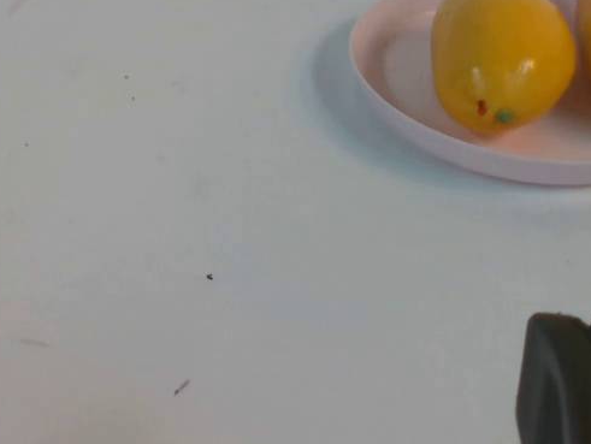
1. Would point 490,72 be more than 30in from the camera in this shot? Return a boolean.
false
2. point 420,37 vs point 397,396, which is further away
The farther one is point 420,37.
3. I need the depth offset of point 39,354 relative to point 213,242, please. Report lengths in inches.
-1.6in.
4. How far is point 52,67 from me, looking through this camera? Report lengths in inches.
About 15.6in from the camera.
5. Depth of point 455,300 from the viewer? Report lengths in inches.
The camera is 10.8in from point 455,300.
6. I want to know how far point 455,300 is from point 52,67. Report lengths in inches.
I'd say 10.0in.
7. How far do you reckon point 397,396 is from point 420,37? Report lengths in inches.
Just about 9.6in.
